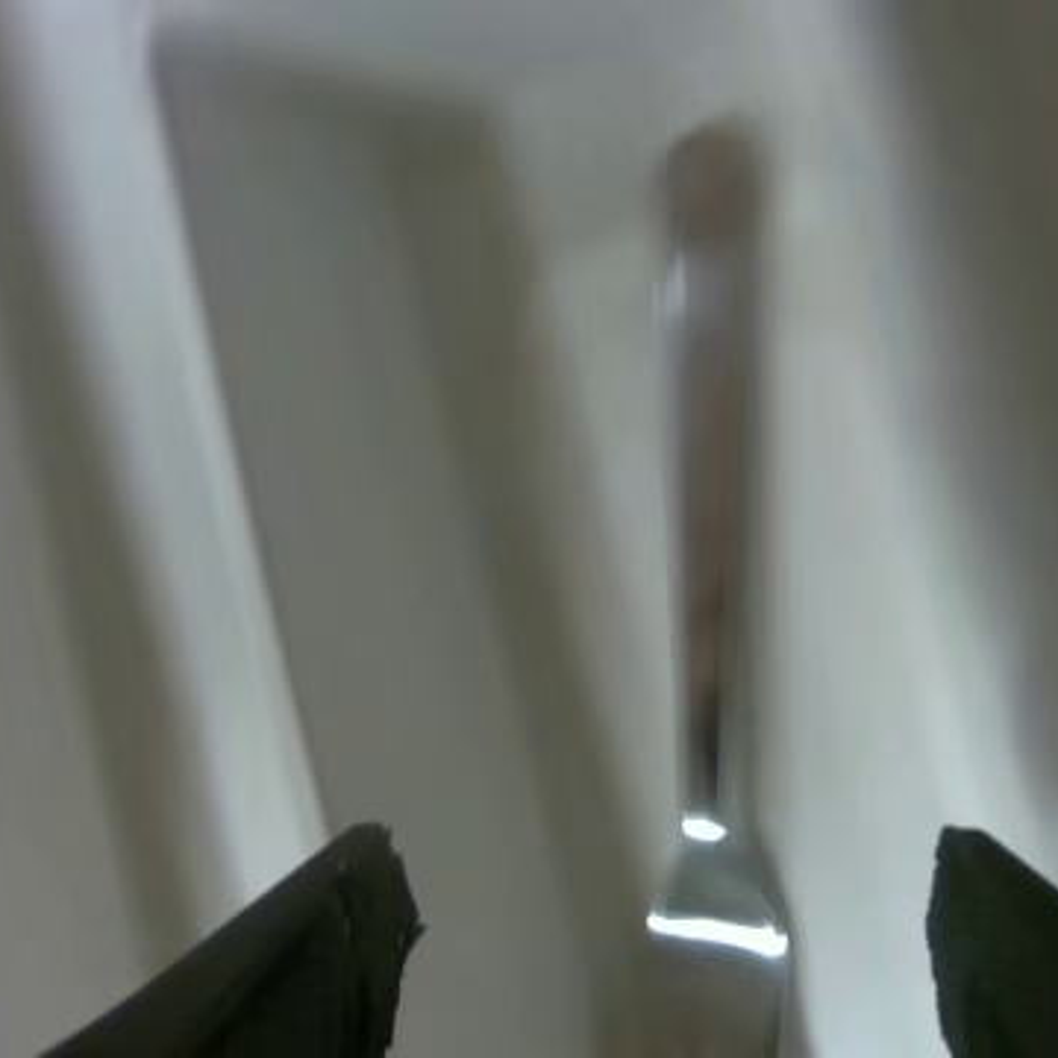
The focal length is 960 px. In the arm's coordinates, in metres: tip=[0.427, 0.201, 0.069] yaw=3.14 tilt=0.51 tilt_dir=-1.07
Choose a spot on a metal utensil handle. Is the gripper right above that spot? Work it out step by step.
Metal utensil handle: pixel (709, 174)
Where the gripper would land: (771, 729)
Error right in the picture: about -0.010 m
Error up in the picture: about 0.097 m
Picture right, in the arm's axes = (cos(yaw), sin(yaw)) = (cos(3.14), sin(3.14)) = (-1.000, 0.002)
Picture up, in the arm's axes = (-sin(yaw), cos(yaw)) = (-0.002, -1.000)
Move = error right * picture right + error up * picture up = -0.010 * (-1.000, 0.002) + 0.097 * (-0.002, -1.000) = (0.010, -0.097) m
Target = tip + move = (0.427, 0.201) + (0.010, -0.097) = (0.437, 0.104) m
Length of the move = sqrt(0.010^2 + (-0.097)^2) = 0.098 m
Lined up (within 0.02 m)? 0.098 >= 0.02, so no
